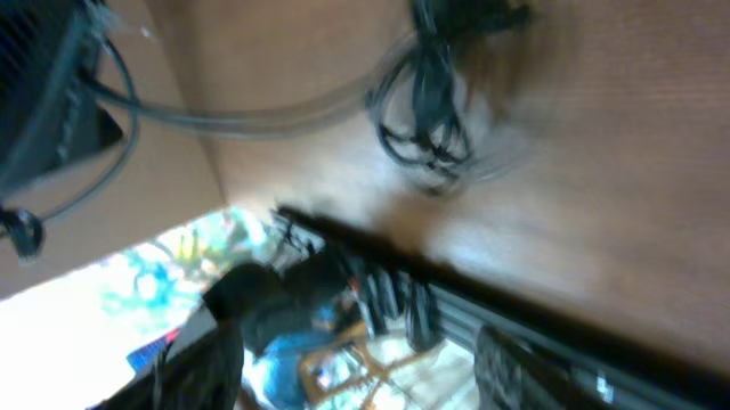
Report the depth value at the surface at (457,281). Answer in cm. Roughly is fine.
~33 cm
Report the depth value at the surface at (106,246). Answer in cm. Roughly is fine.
~76 cm
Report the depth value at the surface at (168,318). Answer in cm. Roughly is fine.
~246 cm
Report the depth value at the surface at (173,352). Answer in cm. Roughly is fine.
~33 cm
